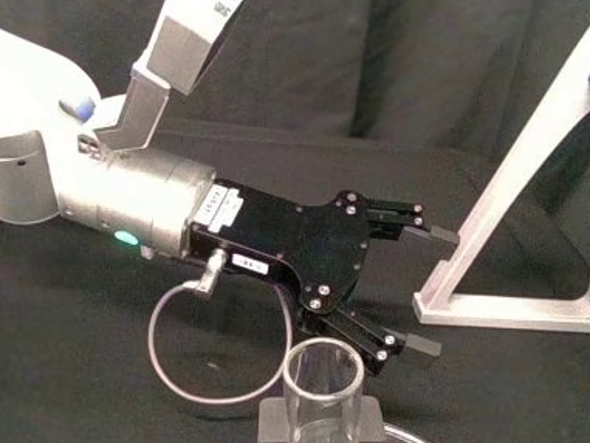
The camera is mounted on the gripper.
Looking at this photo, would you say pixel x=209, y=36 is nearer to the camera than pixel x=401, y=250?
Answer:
Yes
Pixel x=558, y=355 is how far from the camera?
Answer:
19.3 inches
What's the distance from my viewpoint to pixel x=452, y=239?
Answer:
14.7 inches
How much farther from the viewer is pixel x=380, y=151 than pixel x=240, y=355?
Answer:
13.8 inches
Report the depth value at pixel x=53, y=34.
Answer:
29.0 inches
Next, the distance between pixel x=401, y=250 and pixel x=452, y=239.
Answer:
8.1 inches
